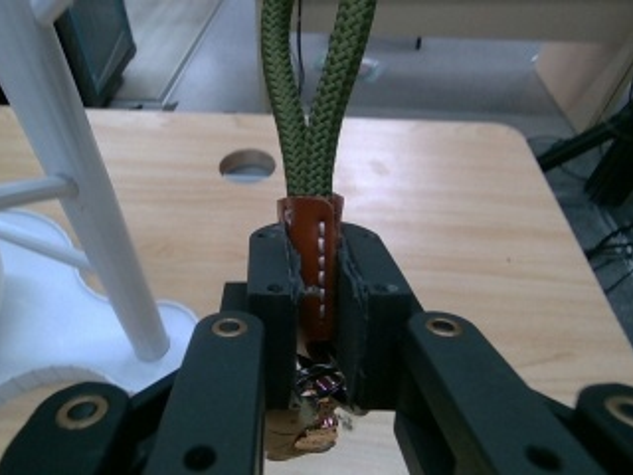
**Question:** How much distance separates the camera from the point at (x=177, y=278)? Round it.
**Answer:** Depth: 28 centimeters.

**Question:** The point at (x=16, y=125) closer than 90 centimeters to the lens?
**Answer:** Yes.

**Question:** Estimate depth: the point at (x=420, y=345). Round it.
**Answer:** That's 7 centimeters.

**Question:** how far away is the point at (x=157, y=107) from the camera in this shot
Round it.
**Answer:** About 166 centimeters from the camera.

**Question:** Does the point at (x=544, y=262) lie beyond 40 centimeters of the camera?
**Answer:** No.

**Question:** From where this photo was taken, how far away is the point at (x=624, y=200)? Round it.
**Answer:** About 136 centimeters from the camera.

